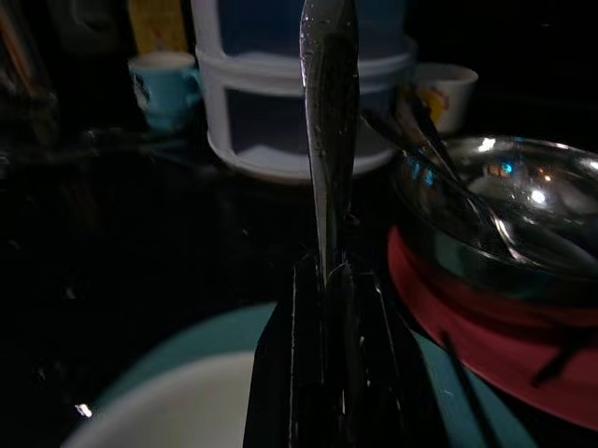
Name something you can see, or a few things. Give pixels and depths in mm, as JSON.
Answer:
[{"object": "metal spoon", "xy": [326, 121], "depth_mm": 96}]

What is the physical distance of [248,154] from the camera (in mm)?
385

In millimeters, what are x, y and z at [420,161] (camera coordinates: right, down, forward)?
(82, -40, 258)

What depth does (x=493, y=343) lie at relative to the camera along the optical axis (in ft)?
0.698

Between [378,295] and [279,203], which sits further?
[279,203]

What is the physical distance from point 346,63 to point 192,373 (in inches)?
5.16

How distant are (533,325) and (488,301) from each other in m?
0.030

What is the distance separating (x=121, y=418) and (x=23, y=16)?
0.442 metres

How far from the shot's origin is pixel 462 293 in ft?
0.689

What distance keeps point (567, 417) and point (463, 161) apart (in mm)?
166

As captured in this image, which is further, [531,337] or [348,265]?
[531,337]

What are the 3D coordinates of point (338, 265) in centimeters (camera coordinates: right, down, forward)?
(0.9, 1.1, 9.1)

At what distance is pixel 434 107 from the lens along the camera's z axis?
41.5 cm

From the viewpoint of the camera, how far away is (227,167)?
40.6cm

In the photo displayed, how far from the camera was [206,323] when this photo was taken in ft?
0.734

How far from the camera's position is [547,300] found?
179 millimetres

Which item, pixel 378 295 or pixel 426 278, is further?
pixel 426 278

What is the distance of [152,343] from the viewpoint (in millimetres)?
226
